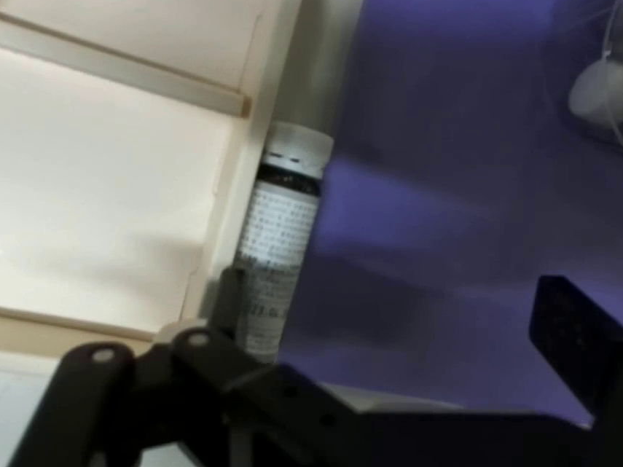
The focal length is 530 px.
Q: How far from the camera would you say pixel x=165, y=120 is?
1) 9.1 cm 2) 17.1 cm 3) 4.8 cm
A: 2
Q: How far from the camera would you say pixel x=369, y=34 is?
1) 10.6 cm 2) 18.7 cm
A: 2
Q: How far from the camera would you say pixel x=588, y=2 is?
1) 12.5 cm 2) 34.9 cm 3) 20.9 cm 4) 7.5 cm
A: 3
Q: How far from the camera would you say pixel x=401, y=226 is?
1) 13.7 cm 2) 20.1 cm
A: 2
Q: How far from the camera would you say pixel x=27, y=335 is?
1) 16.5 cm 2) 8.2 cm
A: 1
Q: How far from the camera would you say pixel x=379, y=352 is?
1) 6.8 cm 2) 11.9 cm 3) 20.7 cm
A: 3
